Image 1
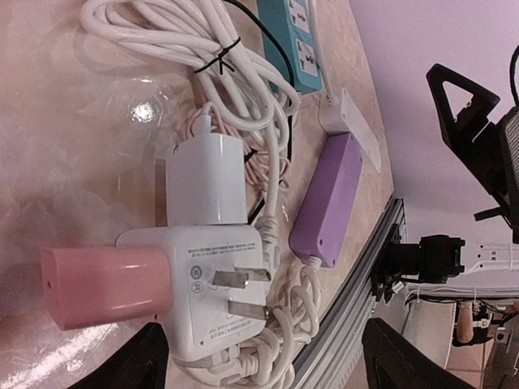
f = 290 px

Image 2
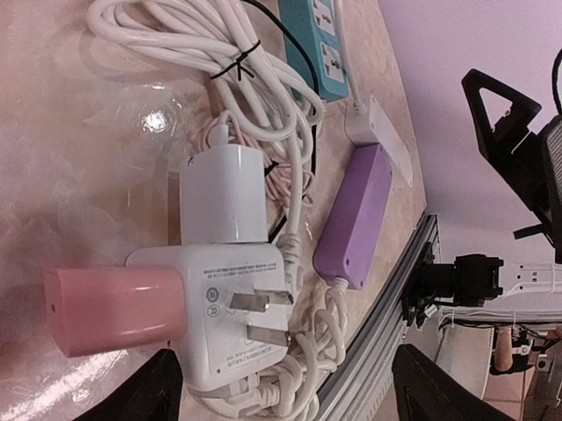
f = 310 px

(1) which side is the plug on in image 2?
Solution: Right
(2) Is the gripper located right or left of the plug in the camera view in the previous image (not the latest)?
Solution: Left
